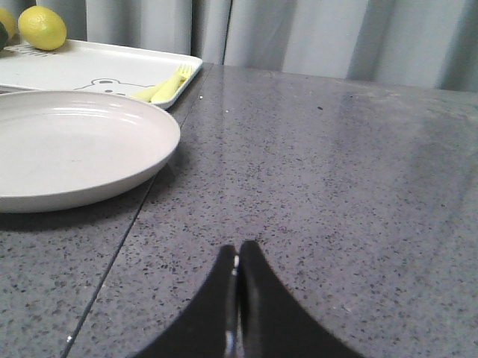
the plate near (71, 145) distance from fingertips:
256 mm
lateral and vertical fingertip move to the pale yellow fork near (166, 86):
left: 90 mm, up: 8 mm
the faint bear drawing near (104, 85) vertical misalignment, end effector frame:
up: 7 mm
the faint bear drawing near (104, 85) offset left or right of the fingertips:
left: 173 mm
the pale yellow fork near (166, 86) forward distance from tips along the gripper's axis:
375 mm
